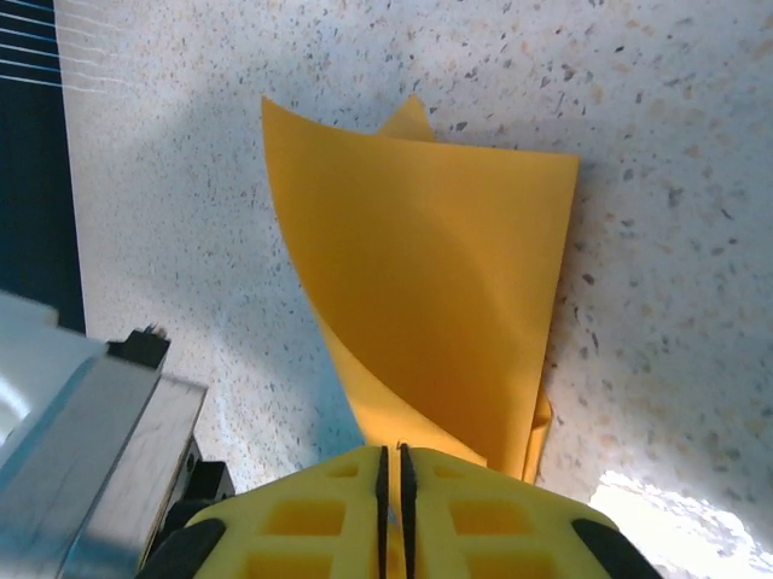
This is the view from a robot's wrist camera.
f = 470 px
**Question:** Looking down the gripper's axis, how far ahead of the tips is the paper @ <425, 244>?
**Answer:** 5.0 cm.

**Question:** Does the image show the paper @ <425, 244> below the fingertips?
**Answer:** No.

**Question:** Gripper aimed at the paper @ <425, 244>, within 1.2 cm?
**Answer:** No.

